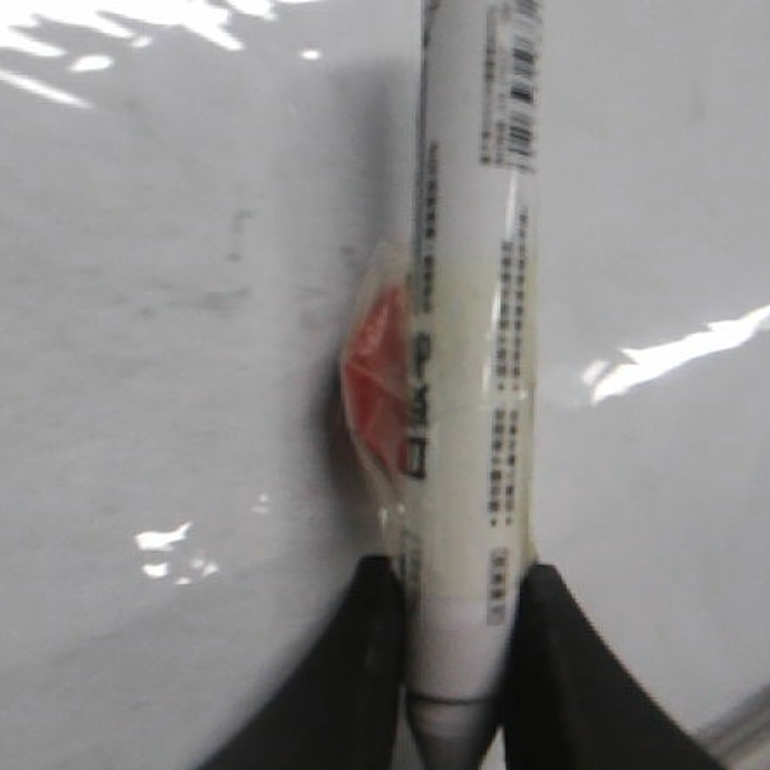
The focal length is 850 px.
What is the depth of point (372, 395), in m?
0.115
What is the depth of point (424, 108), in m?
0.102
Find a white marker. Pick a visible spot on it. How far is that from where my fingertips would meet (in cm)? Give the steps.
Where the fingertips would meet: pixel (456, 626), depth ≈ 11.6 cm
White marker: pixel (468, 452), depth ≈ 10.1 cm
Ahead = object depth - fingertip depth = 10.1 - 11.6 = -1.5 cm
Right of the fingertips ≈ 0.1 cm
Down from the fingertips ≈ -2.5 cm
Straight-line distance = √(ahead² + right² + down²) = √((-1.5)² + 0.1² + (-2.5)²) = 2.9 cm
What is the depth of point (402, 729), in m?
0.122
